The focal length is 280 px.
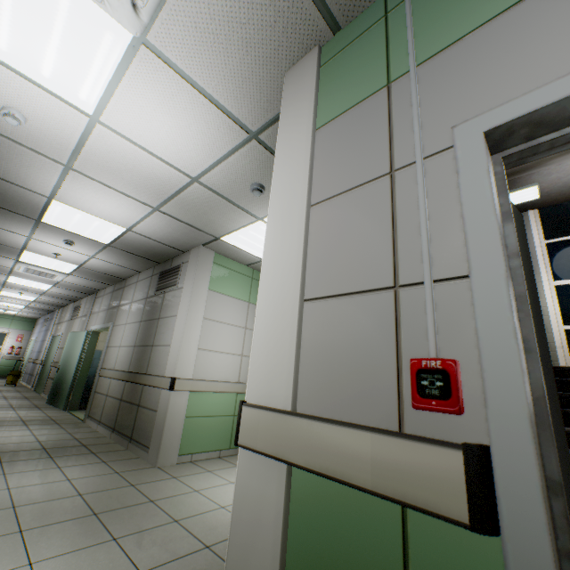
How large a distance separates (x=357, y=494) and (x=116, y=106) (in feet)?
10.1

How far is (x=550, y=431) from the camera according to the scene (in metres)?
0.74

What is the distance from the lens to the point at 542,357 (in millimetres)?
1058

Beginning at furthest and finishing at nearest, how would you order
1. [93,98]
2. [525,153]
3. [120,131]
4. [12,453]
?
1. [12,453]
2. [120,131]
3. [93,98]
4. [525,153]

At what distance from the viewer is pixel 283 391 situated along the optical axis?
1191 millimetres

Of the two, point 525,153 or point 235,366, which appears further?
point 235,366

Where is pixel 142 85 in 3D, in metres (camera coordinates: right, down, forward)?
(-1.09, -1.52, 2.18)

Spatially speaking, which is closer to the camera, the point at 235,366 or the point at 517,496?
the point at 517,496

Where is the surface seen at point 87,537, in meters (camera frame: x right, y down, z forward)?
(-1.49, 1.91, 2.16)

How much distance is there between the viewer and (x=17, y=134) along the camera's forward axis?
9.09ft

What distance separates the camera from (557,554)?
67cm

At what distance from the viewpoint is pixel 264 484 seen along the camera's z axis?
112 cm

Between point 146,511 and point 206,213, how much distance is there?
3.30 metres

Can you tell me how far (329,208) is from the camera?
136 cm

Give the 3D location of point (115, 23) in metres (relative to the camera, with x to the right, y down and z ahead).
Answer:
(-1.07, -1.65, 1.80)

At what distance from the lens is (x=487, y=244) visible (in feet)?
2.75

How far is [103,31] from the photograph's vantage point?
1.85 metres

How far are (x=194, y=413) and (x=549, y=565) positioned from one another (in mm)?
4438

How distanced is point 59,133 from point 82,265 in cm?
460

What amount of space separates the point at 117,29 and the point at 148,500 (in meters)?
3.93

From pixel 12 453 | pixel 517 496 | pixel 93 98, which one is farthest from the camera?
pixel 12 453

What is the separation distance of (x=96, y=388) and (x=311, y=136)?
281 inches

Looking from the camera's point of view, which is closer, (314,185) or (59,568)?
(314,185)
